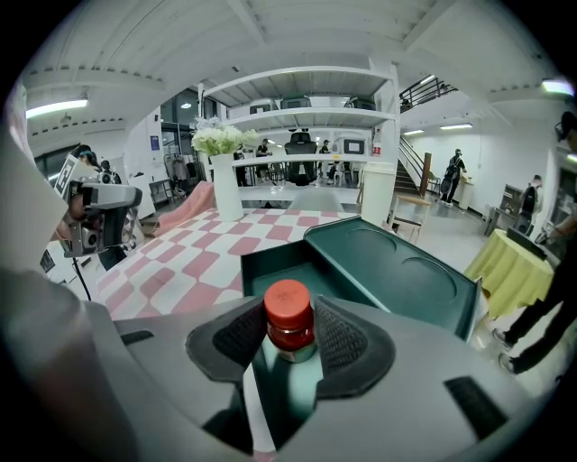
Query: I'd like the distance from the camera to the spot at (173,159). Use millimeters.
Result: 3302
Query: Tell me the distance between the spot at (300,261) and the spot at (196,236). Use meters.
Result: 0.361
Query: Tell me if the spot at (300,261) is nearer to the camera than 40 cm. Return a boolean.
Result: true
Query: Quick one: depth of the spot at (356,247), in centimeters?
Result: 19.3
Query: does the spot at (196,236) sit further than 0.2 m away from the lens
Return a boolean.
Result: true
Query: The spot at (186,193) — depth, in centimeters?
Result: 399.4
